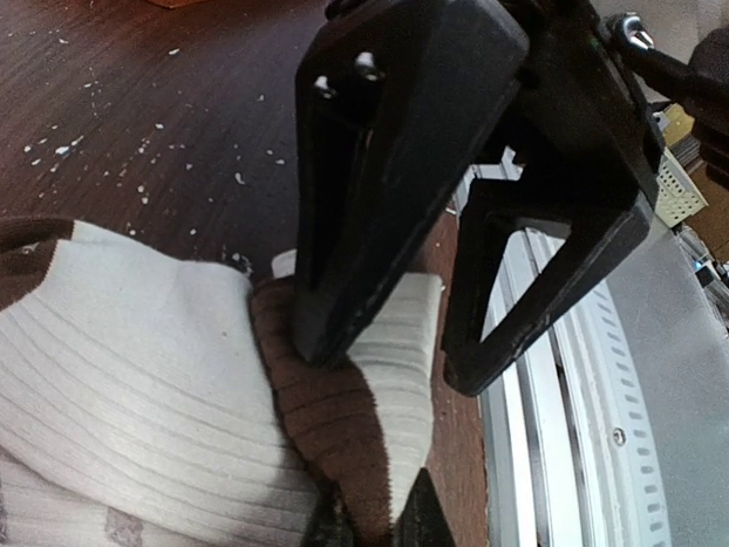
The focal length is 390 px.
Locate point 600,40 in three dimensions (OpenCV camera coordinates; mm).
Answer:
(54, -54, 69)

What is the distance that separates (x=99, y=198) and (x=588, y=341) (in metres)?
0.244

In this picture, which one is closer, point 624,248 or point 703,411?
point 624,248

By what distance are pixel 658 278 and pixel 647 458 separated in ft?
0.804

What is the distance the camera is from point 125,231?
115 millimetres

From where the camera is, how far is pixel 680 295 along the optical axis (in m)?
0.355

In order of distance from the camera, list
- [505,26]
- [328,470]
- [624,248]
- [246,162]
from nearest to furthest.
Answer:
[505,26], [328,470], [624,248], [246,162]

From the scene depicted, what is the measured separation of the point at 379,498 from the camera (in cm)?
6.8

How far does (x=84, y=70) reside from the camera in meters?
0.146

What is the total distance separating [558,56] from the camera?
0.062 m

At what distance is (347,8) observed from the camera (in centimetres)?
8.6

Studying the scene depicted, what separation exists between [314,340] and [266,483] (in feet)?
0.129

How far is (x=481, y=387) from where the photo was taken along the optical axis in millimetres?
110

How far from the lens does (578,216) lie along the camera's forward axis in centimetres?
10.2

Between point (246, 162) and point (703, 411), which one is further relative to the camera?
point (703, 411)

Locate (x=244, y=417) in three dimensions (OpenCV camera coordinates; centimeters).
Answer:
(-3.0, 3.6, 9.1)

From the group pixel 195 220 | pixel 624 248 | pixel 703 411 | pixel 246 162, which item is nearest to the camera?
pixel 624 248

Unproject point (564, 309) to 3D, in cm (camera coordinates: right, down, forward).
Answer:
(5.7, 1.0, 10.2)

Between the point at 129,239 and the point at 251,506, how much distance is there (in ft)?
0.273

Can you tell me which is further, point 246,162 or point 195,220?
point 246,162

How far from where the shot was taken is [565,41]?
6.3 cm

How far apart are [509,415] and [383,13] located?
14.4 cm
